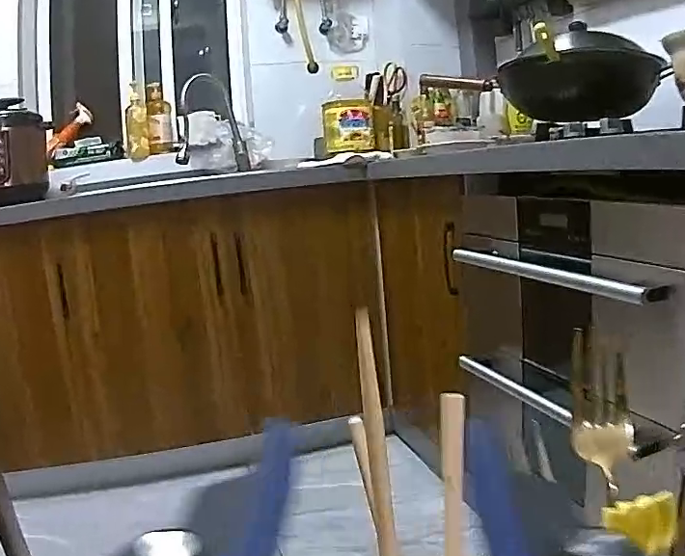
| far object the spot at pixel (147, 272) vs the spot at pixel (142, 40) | The spot at pixel (142, 40) |
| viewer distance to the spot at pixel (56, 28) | 1.9 m |
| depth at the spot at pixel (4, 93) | 1.6 m |
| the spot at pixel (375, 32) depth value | 2.0 m |
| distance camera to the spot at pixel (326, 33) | 2.0 m |
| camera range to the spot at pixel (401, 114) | 1.9 m |
